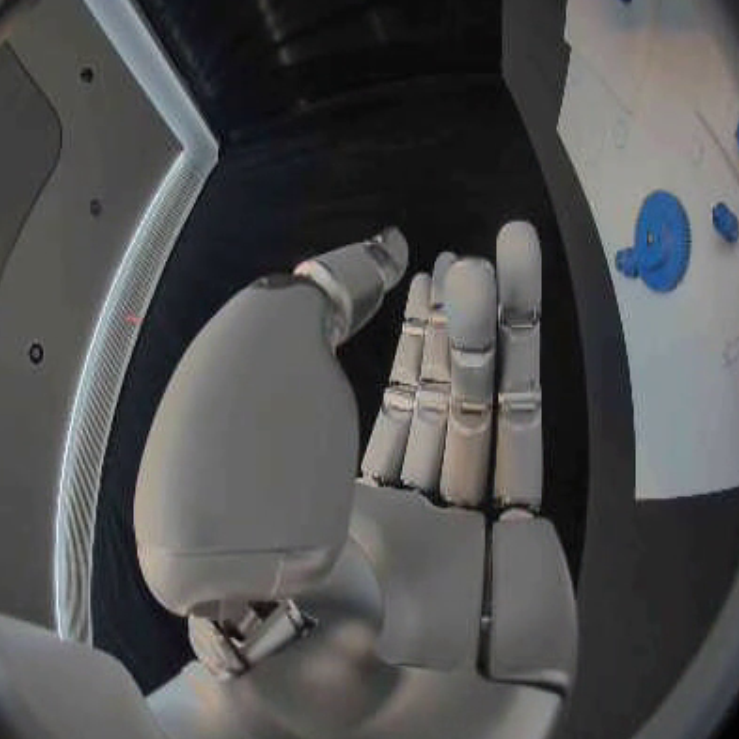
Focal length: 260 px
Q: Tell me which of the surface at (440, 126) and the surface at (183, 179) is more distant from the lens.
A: The surface at (183, 179)
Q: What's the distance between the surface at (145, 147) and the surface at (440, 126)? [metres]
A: Roughly 1.759 metres
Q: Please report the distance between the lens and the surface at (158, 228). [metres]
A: Roughly 1.190 metres
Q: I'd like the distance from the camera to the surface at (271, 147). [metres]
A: Roughly 1.205 metres
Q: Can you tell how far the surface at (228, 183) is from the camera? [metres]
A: Roughly 1.250 metres
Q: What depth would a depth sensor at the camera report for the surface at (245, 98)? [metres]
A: Roughly 1.143 metres
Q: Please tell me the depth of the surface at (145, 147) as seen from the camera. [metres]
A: Roughly 0.974 metres
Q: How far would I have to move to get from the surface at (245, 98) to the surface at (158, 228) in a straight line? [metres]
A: Roughly 0.887 metres
